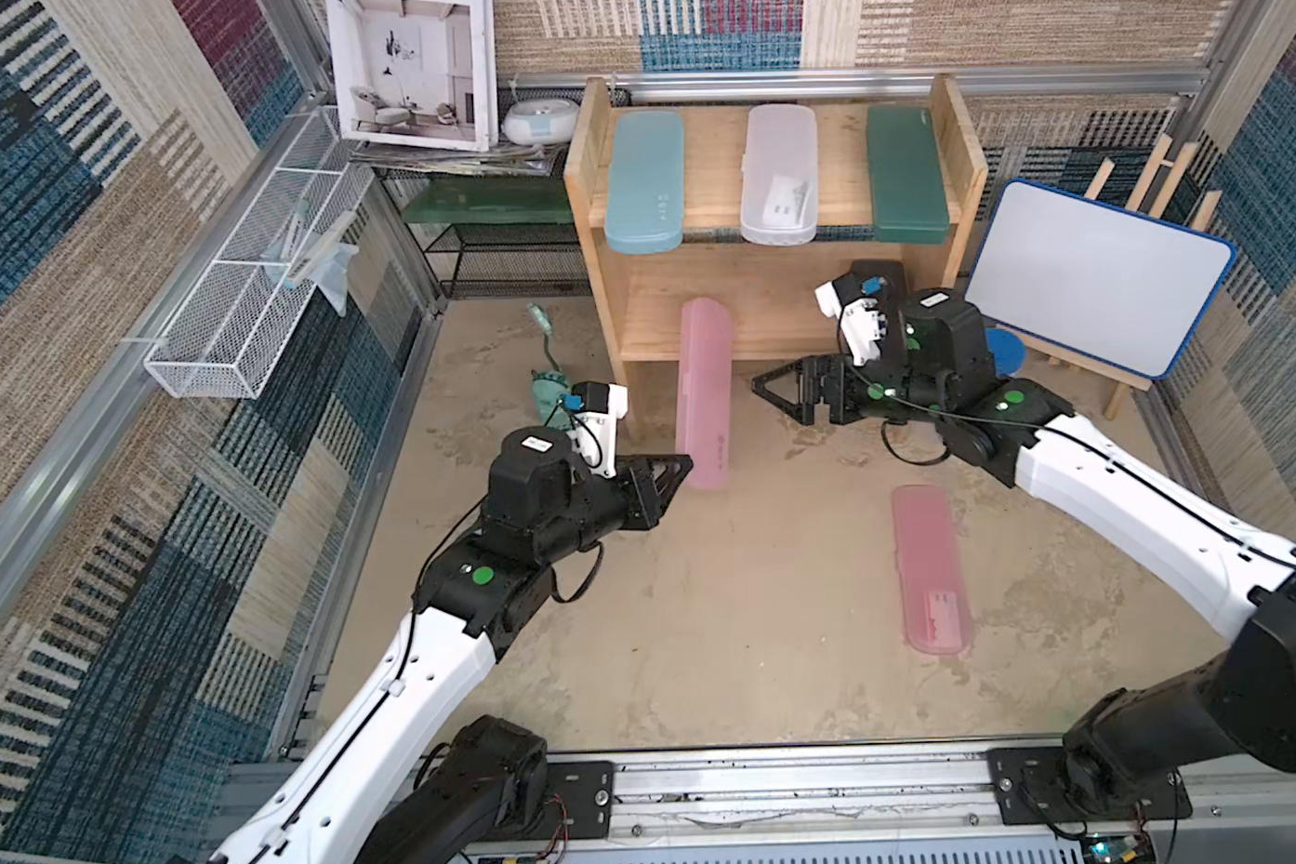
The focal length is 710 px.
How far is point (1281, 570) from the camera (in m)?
0.443
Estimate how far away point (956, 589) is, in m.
0.892
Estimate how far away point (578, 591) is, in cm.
65.1
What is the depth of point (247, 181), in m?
0.805
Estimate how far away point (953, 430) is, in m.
0.591
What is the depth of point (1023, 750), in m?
0.772
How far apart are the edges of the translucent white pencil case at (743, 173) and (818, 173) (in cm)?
7.6
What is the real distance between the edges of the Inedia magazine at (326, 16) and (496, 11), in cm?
18.4
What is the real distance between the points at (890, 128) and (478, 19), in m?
0.479
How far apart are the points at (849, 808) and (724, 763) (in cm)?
14.0
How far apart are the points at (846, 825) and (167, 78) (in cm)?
103.4
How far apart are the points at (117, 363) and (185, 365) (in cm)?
5.6
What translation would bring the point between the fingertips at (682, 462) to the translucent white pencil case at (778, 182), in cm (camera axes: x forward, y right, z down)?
-4.9, 10.0, -28.7
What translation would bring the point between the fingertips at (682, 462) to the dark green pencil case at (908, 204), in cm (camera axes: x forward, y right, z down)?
-5.4, 22.8, -26.4
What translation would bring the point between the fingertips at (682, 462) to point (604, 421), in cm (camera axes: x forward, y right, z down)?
-7.0, -7.0, -5.0
